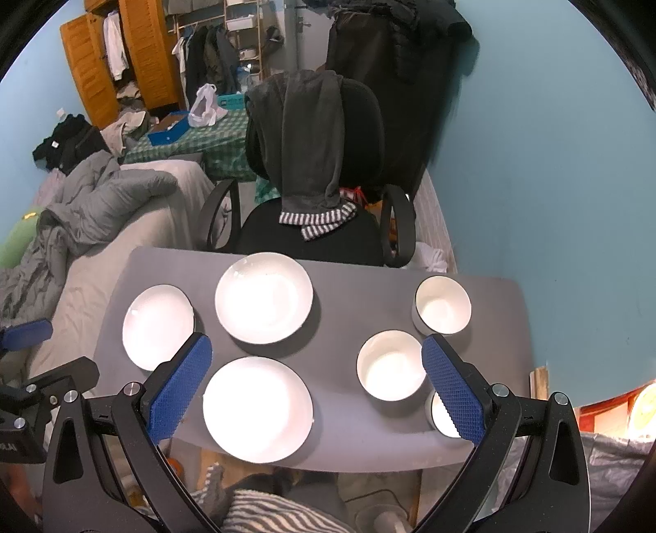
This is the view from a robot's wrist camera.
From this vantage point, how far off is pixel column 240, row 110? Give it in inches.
Looks like 56.5 inches.

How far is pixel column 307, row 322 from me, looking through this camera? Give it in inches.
It's 16.6 inches away.

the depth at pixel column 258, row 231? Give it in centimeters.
Roughly 78.8 centimeters.

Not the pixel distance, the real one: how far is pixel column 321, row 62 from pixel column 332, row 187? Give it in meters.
I get 2.108 meters.

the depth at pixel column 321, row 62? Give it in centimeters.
Approximately 185.7 centimeters.

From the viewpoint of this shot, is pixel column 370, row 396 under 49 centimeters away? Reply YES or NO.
YES

